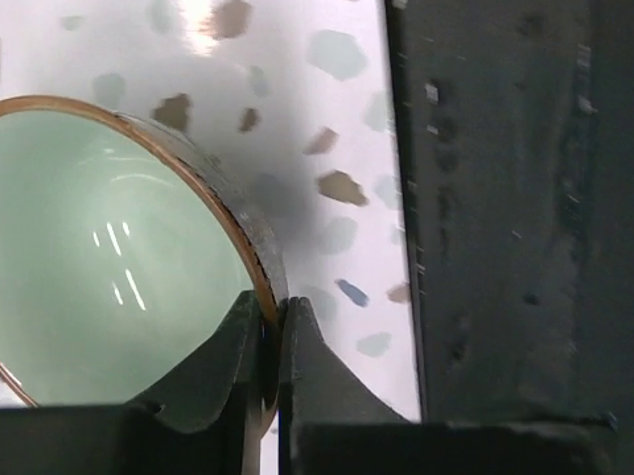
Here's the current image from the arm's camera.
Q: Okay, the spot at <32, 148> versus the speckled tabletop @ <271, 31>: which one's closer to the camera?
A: spot at <32, 148>
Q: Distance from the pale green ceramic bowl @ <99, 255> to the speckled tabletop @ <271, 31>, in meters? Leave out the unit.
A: 0.098
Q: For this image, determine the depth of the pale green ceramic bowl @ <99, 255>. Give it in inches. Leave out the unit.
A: 7.0
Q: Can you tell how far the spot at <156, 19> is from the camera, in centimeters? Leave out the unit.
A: 17.5
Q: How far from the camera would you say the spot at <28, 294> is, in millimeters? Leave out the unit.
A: 170
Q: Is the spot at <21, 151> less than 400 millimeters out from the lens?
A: Yes.
